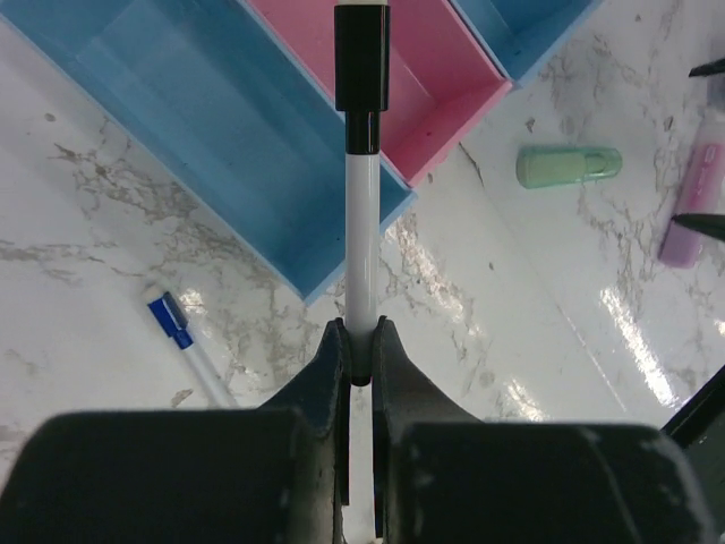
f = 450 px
Q: Which is the more distant of the point at 638,209 and the point at 299,65?
A: the point at 638,209
Q: What is the depth value of the point at 176,35?
A: about 9.4 inches
Q: Find the real distance, not the image one, between the point at 250,160 and the point at 299,65.
A: about 3.3 inches
Q: Could you figure out which of the point at 587,394 and the point at 690,516 is farther away?
A: the point at 587,394
Q: Depth order question: does the point at 542,251 come after the point at 250,160 going away from the camera?
A: yes
Q: What is the true 3D distance from the point at 638,209 to the point at 587,394?
A: about 6.2 inches
Q: The point at 542,251 is how far from the point at 690,516?
A: about 12.6 inches
